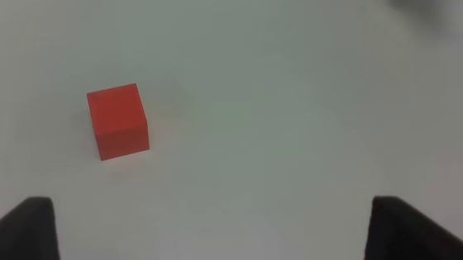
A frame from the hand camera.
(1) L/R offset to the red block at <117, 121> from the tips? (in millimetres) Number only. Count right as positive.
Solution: -66
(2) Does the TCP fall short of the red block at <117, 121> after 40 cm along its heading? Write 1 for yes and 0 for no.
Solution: 0
